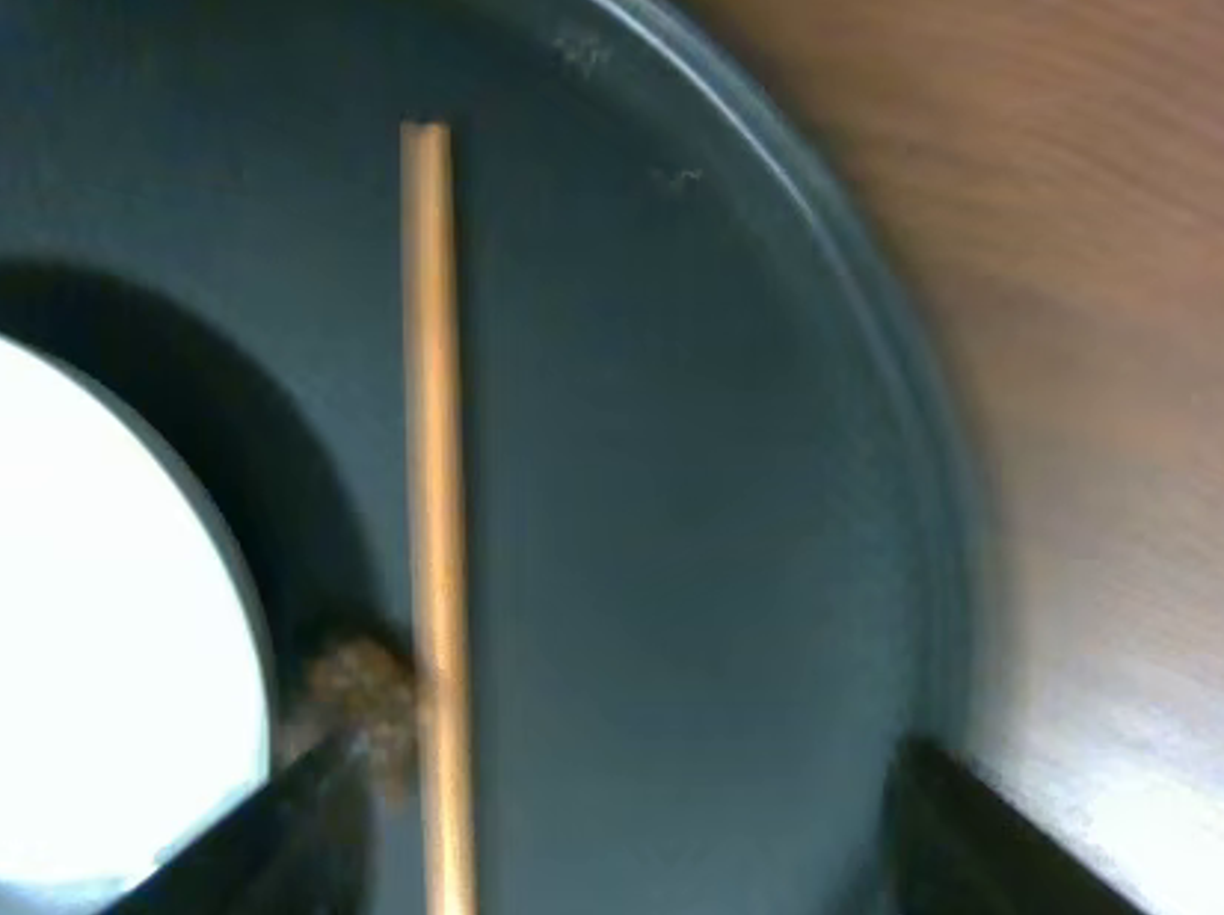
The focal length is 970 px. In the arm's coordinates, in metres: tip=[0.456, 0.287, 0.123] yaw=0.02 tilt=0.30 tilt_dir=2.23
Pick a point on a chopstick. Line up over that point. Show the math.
Chopstick: at (434, 433)
Spot straight below the gripper: (718, 480)
Error right in the image ≈ -0.067 m
Error up in the image ≈ 0.007 m
Image right, in the arm's axes = (cos(yaw), sin(yaw)) = (cos(0.02), sin(0.02)) = (1.000, 0.020)
Image up, in the arm's axes = (-sin(yaw), cos(yaw)) = (-0.020, 1.000)
Move = error right × image right + error up × image up = -0.067 × (1.000, 0.020) + 0.007 × (-0.020, 1.000) = (-0.067, 0.006) m
New position = tip + move = (0.456, 0.287) + (-0.067, 0.006) = (0.389, 0.293) m
Distance to move = √((-0.067)² + 0.006²) = 0.067 m
Lined up before moving (within 0.02 m)? 0.067 ≥ 0.02, so no
